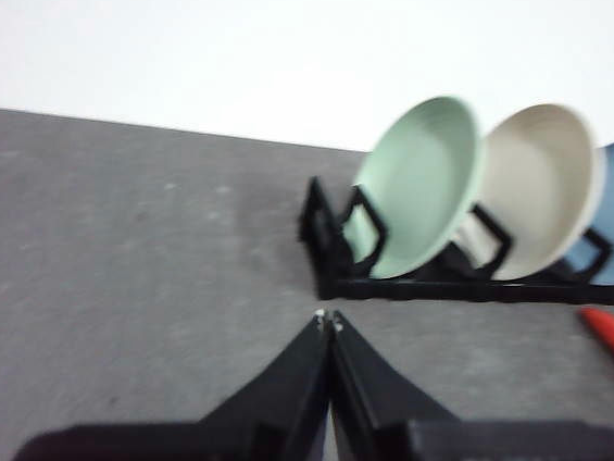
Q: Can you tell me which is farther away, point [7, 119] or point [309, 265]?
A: point [7, 119]
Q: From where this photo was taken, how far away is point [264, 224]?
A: about 58.8 cm
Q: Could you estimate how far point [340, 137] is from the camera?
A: about 86.1 cm
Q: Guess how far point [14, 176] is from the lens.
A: about 56.9 cm
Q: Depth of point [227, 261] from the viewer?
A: about 50.9 cm
